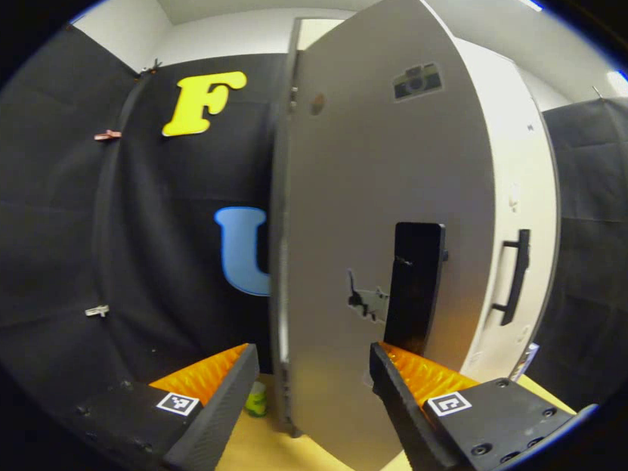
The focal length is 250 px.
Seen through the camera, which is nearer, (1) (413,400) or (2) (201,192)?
(1) (413,400)

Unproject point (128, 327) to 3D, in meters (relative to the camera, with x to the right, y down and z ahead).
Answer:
(-0.704, 0.400, 0.652)

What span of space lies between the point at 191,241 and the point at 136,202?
27.2 cm

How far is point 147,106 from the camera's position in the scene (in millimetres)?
664

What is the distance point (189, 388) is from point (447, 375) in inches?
4.90

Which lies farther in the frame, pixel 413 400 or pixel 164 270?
pixel 164 270

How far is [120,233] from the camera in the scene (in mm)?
658

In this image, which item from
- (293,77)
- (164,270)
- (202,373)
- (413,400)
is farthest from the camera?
(164,270)

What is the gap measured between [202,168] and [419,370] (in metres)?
0.827

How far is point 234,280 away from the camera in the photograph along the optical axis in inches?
29.92

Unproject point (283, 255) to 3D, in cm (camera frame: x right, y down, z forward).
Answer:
(-4.1, 3.0, 32.1)

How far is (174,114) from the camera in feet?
2.262

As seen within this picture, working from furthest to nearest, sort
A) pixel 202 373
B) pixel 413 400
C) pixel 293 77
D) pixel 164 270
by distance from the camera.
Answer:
pixel 164 270
pixel 293 77
pixel 202 373
pixel 413 400

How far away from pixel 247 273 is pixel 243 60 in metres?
0.962

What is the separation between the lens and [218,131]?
2.368 feet

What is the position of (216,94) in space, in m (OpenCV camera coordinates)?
(-0.368, -0.599, 0.712)

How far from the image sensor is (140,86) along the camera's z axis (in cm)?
64.6

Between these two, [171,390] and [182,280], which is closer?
[171,390]

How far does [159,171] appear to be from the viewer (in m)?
0.695

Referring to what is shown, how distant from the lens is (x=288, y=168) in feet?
1.034

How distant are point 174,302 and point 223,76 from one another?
0.986 meters

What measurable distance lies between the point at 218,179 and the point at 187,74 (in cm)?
59.5

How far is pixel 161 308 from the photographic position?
0.710 metres
